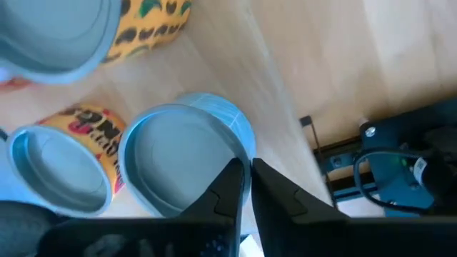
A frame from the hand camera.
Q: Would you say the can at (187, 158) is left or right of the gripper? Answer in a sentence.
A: Relative to the gripper, the can at (187, 158) is on the left.
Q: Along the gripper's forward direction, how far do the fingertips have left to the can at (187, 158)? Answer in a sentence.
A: For the fingertips to be even with the can at (187, 158), the arm must advance 1.0 cm.
